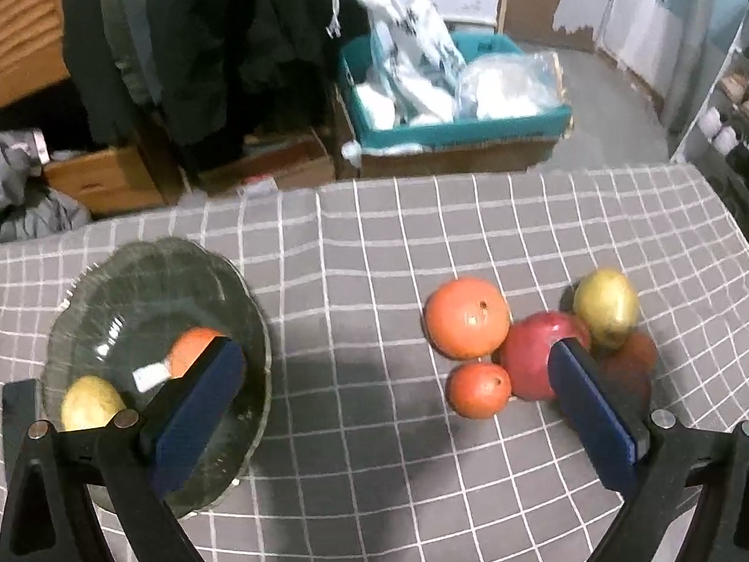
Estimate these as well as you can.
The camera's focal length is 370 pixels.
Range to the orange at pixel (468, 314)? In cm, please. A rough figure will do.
26 cm
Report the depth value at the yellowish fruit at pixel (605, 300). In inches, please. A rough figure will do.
11 in
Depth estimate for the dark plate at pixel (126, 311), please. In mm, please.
291 mm
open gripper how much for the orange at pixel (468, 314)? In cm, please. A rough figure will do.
7 cm
